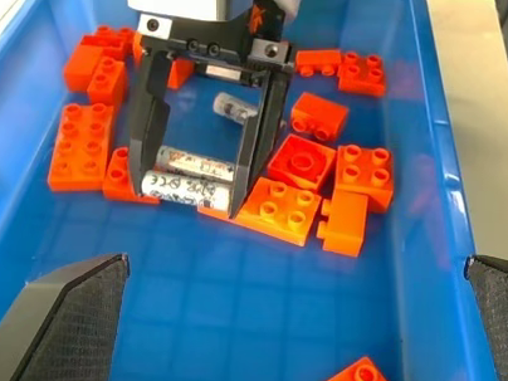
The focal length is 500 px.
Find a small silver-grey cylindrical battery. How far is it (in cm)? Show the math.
Pixel: (167, 186)
Endpoints: (142, 182), (230, 198)
Size in pixels = sqrt((230 - 142)^2 + (198 - 182)^2) = 89 px
Actual size ≈ 4.5 cm
Distance from the camera = focal length * actual size / size in pixels = 500 * 4.5 / 89 = 25.3 cm
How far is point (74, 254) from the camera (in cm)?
24.3
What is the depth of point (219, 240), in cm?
25.0
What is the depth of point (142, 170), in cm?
24.6
